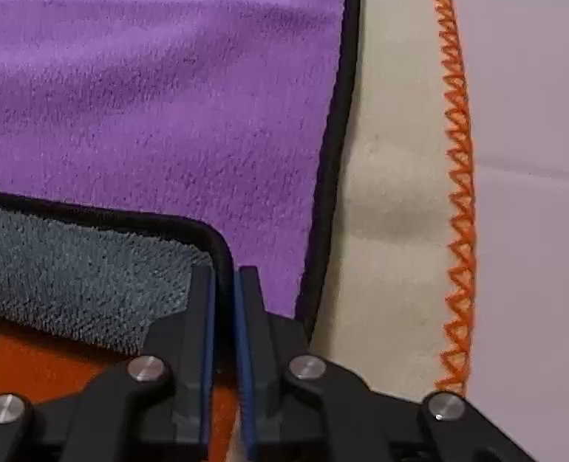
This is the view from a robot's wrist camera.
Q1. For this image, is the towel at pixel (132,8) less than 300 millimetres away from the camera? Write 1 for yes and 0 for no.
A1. 1

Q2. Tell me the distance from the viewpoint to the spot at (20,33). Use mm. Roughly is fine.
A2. 184 millimetres

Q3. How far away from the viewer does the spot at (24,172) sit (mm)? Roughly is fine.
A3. 156 millimetres

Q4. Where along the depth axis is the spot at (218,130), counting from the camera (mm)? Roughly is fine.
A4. 167 millimetres

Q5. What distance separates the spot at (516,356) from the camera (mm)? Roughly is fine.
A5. 148 millimetres

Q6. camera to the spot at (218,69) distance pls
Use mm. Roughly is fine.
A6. 179 millimetres

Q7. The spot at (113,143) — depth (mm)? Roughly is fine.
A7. 162 millimetres

